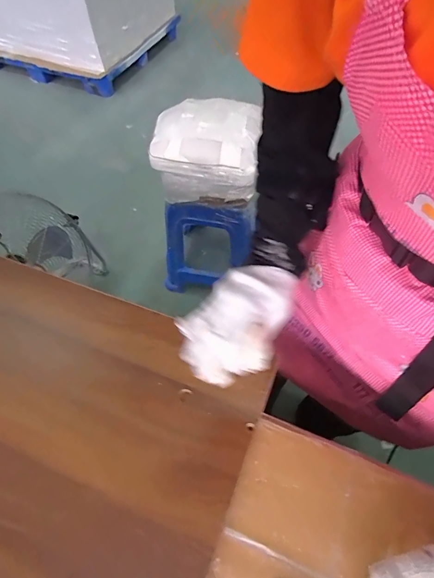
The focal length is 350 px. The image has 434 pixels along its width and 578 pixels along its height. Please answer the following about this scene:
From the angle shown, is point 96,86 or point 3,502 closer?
point 3,502

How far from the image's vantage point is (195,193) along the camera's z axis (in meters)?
1.026

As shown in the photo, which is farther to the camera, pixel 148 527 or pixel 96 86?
pixel 96 86

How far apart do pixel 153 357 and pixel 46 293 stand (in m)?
0.186

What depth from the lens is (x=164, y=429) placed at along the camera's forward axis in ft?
1.202

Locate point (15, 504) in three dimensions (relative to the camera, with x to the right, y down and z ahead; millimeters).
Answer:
(-189, 202, 326)

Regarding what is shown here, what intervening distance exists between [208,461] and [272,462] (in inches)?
2.72

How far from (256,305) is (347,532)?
23.4cm

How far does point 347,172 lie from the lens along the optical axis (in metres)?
0.389

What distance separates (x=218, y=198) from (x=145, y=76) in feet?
5.907

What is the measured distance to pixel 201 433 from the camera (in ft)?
1.201

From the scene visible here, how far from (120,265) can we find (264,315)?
4.396ft

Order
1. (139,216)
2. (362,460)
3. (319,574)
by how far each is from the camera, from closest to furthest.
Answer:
1. (319,574)
2. (362,460)
3. (139,216)

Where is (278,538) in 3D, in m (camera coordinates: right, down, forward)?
(0.059, 0.239, 0.333)

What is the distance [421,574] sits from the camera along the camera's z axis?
27.2 cm

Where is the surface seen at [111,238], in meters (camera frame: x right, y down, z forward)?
(-0.500, -0.237, 1.648)

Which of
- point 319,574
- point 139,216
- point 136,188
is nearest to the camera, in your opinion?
point 319,574

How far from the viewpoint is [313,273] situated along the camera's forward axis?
0.456 meters

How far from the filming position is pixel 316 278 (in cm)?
45.4

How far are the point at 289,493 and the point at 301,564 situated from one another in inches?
2.24

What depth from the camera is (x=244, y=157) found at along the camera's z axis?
89.3 cm

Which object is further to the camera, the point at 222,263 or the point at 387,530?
the point at 222,263

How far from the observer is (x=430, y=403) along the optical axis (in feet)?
1.286
